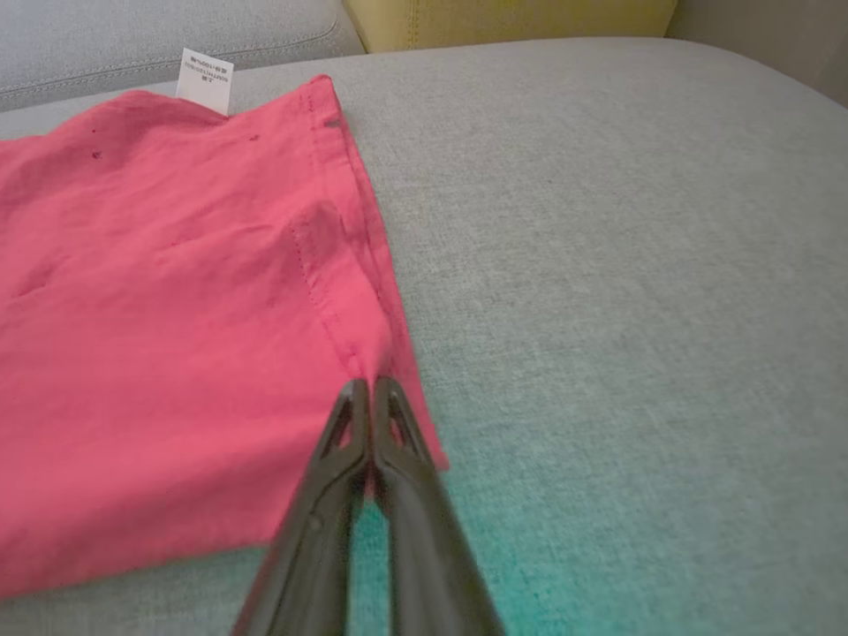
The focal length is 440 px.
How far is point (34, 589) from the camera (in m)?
0.10
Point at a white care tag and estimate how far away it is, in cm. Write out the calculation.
Pixel: (204, 80)
Edges: (198, 103), (214, 57)
Apparent size = √((214 - 198)² + (103 - 57)²) = 49 px
Physical size ≈ 2.6 cm
Depth = focal length × physical size / apparent size = 440 × 2.6 / 49 = 23.3 cm
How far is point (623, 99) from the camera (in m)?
0.24
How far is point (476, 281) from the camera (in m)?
0.16
